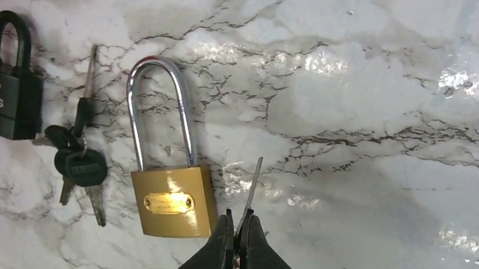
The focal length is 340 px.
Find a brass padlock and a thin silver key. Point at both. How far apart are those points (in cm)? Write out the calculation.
Brass padlock: pixel (172, 198), depth ≈ 21.2 cm
Thin silver key: pixel (253, 185), depth ≈ 20.5 cm
Difference across the image ≈ 5.1 cm
Depth difference = 21.2 - 20.5 = 0.7 cm
Straight-line distance = √(difference across the image² + depth difference²) = √(5.1² + 0.7²) = 5.1 cm
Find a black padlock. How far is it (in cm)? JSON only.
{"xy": [9, 92], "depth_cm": 24.1}
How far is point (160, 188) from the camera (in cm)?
21.4
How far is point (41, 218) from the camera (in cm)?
29.8
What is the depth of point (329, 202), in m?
0.188
